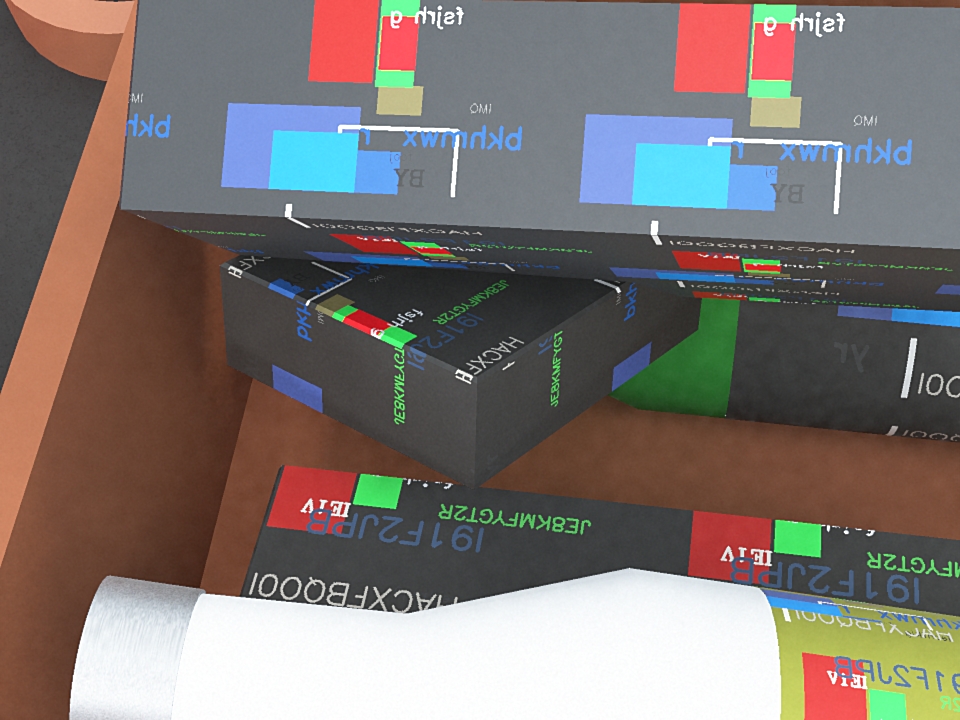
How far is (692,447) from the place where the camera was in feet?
1.334

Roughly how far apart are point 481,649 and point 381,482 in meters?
0.099

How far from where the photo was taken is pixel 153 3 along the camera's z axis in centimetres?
26.7

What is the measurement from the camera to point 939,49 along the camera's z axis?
0.239 metres

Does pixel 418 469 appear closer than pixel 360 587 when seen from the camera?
No

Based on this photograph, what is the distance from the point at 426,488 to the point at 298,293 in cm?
6.1

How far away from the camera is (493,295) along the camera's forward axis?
12.24 inches

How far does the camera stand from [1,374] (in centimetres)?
43.8

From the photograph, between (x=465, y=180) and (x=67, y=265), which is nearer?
(x=465, y=180)

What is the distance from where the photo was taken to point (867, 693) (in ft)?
0.798

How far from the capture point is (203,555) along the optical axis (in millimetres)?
398

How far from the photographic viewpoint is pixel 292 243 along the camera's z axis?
0.296 m

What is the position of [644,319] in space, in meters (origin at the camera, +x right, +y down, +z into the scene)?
(0.037, -0.009, 0.329)

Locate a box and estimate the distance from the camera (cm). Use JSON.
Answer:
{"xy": [444, 350], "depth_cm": 29.1}

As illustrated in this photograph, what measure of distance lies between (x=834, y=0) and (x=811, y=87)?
0.440 feet

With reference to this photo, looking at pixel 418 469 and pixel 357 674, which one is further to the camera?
pixel 418 469

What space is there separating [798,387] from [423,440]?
114 millimetres

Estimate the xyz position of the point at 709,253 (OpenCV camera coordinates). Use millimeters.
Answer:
(41, -19, 264)
